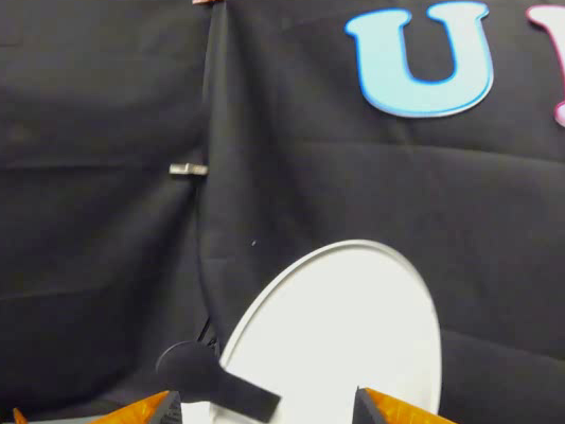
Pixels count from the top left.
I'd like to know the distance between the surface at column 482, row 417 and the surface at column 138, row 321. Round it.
101 centimeters

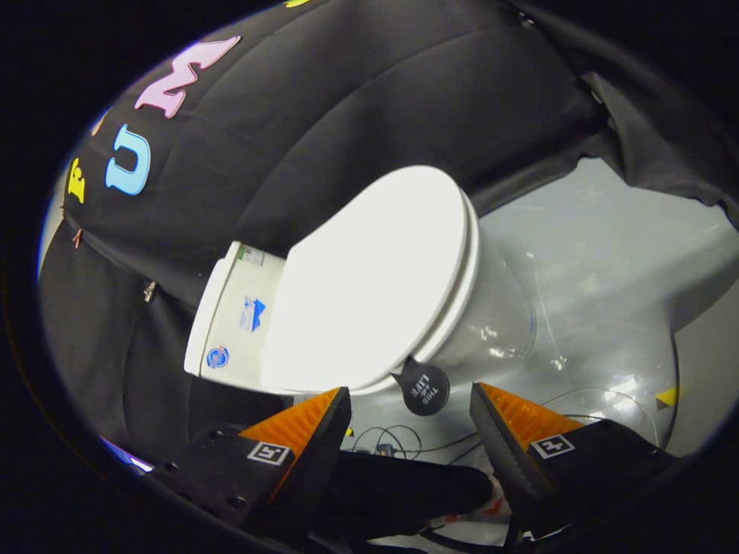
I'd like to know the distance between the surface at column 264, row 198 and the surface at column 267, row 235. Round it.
18 centimeters

